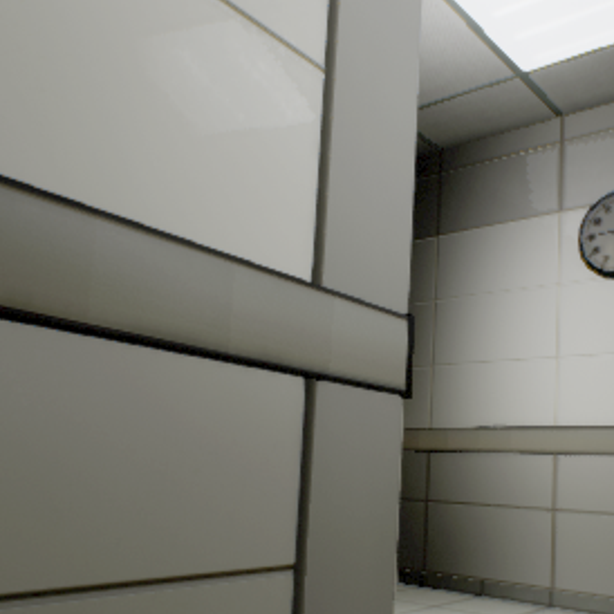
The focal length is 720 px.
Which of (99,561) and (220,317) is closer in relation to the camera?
(99,561)

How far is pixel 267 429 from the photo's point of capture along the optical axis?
1325 millimetres

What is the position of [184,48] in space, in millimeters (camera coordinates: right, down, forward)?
(-192, -421, 1299)

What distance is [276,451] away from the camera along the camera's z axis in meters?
1.33

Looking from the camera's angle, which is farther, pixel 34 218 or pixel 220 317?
pixel 220 317

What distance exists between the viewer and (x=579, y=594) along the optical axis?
161 inches

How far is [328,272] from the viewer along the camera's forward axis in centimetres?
145

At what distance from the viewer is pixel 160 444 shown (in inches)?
45.7

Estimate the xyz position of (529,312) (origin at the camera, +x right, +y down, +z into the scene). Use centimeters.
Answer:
(154, 5, 478)

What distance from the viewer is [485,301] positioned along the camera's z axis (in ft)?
16.6

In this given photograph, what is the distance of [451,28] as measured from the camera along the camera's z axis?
4.17m

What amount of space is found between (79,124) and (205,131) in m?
0.23

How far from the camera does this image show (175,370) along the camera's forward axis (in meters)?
1.20

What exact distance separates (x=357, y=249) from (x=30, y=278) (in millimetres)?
709

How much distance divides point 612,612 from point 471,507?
3.82 feet

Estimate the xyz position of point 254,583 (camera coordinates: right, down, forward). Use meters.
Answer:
(-0.09, 0.50, 1.26)

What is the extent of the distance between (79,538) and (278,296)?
0.52 m

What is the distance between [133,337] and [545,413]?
3.95 metres

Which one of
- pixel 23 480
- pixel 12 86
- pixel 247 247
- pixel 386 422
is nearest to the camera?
pixel 23 480

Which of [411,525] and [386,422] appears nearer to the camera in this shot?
[386,422]

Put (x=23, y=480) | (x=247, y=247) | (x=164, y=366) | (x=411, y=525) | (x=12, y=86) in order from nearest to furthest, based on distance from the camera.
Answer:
(x=23, y=480)
(x=12, y=86)
(x=164, y=366)
(x=247, y=247)
(x=411, y=525)

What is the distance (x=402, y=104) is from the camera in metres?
1.71

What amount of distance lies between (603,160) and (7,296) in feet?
14.6
